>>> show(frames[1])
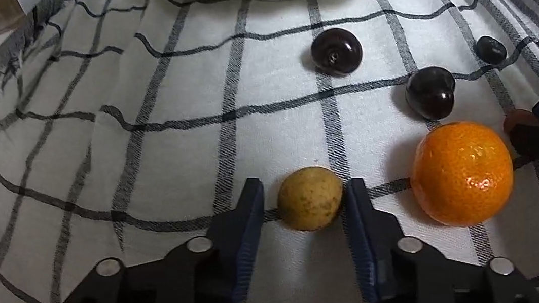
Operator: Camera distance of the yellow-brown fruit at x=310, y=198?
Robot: 4.3 inches
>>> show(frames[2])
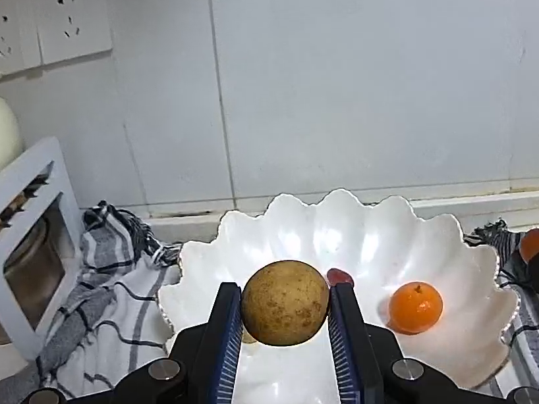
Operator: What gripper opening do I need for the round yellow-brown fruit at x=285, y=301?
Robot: 1.0 inches
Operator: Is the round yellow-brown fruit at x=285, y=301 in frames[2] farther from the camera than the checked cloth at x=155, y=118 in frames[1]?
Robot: Nope
